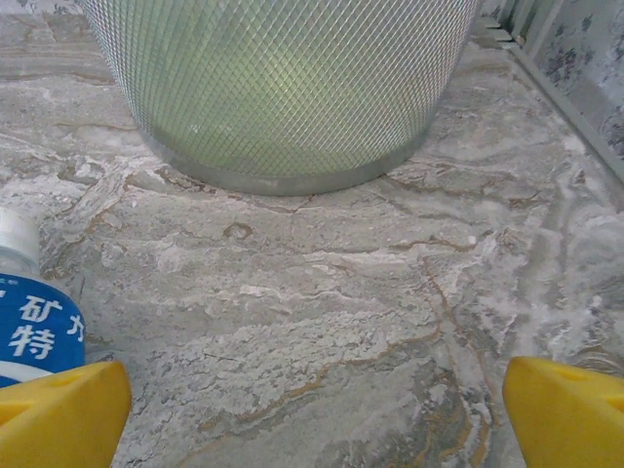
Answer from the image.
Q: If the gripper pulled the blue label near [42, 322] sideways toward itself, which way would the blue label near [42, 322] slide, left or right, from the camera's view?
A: right
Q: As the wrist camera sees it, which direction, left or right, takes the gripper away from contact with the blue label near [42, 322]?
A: right
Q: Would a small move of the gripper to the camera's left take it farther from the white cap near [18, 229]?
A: no
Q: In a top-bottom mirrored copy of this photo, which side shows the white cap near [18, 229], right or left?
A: left
